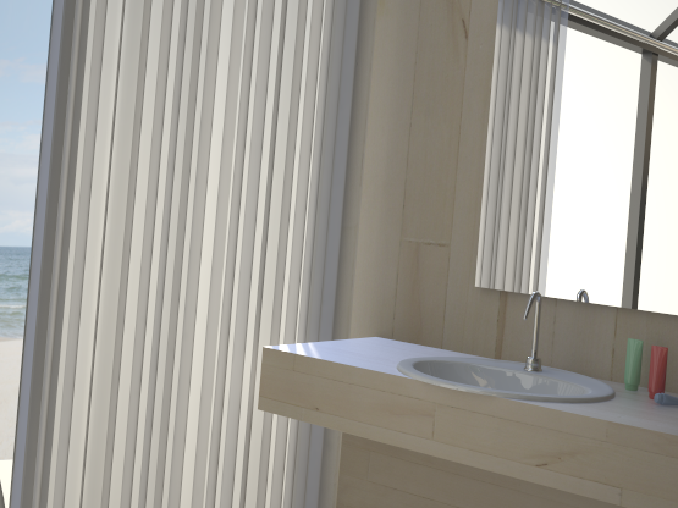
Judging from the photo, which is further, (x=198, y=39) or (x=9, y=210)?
(x=9, y=210)

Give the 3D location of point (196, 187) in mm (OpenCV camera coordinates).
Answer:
(-384, -179, 2891)

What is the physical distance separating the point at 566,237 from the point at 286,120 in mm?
869

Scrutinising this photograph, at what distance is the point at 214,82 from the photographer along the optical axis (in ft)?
9.41

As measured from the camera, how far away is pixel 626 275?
2.92 metres

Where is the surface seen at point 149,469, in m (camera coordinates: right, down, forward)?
(-0.50, 0.57, 2.89)

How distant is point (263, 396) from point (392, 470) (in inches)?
19.3

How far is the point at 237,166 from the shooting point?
2989 millimetres

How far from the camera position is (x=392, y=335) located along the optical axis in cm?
342

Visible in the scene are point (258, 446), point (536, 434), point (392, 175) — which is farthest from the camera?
point (392, 175)

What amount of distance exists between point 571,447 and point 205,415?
1023mm

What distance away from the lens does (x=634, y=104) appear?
114 inches

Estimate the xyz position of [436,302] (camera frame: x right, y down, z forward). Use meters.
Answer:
(0.30, 0.15, 3.32)

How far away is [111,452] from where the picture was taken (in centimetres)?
273

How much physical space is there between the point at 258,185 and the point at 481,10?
868 mm

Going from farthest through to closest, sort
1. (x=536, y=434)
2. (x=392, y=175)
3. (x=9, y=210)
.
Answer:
(x=9, y=210)
(x=392, y=175)
(x=536, y=434)

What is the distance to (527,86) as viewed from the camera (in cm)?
310

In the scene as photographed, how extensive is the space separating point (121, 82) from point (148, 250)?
0.43m

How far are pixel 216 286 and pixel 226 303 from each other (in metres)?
0.07

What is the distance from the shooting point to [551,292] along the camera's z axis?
120 inches

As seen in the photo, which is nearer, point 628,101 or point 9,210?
point 628,101

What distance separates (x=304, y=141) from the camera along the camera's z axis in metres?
3.20

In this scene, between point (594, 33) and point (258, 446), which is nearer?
point (594, 33)
